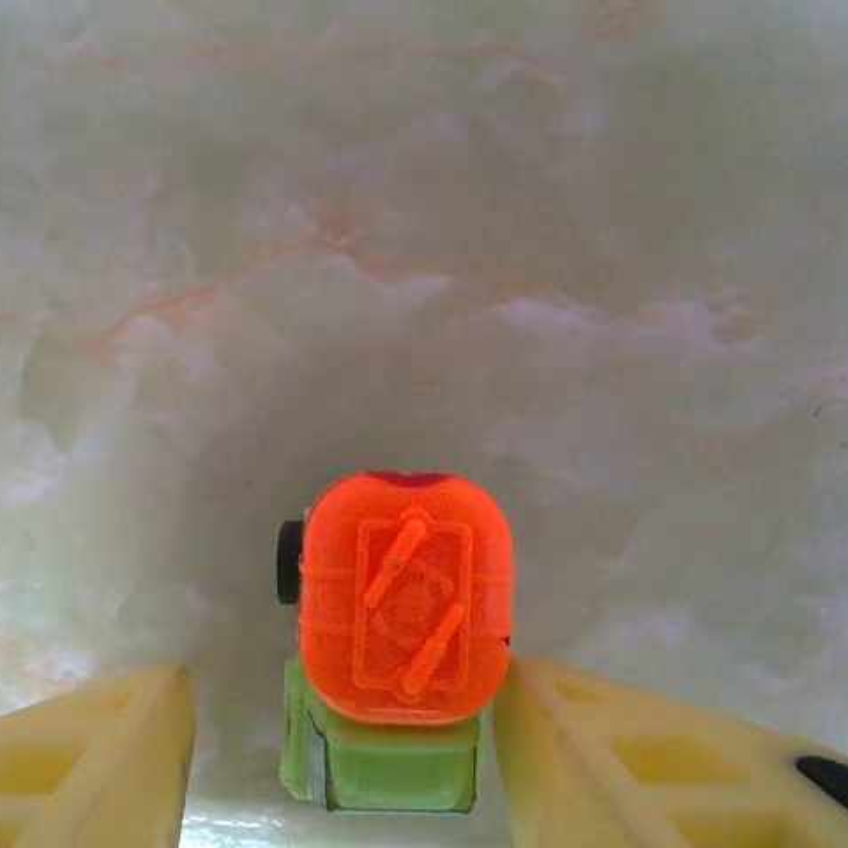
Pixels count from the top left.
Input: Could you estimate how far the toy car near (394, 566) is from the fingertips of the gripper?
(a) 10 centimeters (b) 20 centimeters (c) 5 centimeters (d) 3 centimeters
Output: (d)
